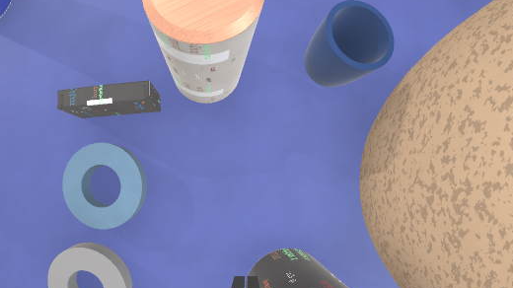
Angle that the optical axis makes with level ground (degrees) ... 81
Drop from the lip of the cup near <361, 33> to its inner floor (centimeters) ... 6.6
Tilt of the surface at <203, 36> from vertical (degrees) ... 46
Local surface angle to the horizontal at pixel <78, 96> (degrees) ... 0
